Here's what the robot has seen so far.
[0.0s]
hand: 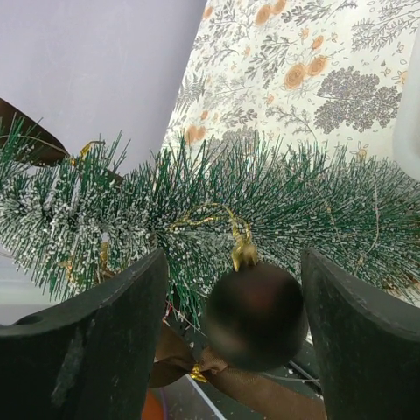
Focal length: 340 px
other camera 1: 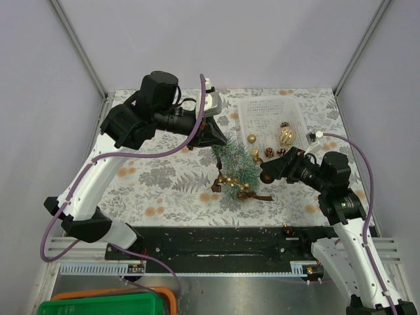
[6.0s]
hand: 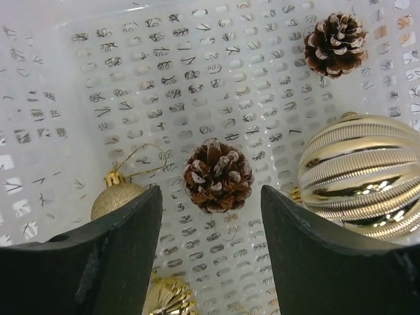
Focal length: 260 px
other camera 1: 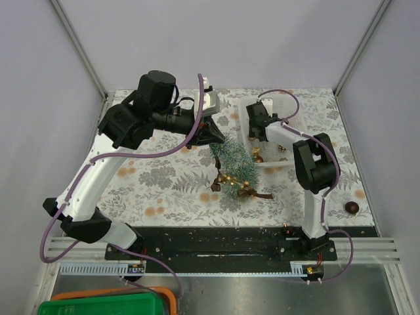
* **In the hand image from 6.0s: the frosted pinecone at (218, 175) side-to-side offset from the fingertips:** 0.005m to the right
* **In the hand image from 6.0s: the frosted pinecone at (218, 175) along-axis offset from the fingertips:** 0.013m
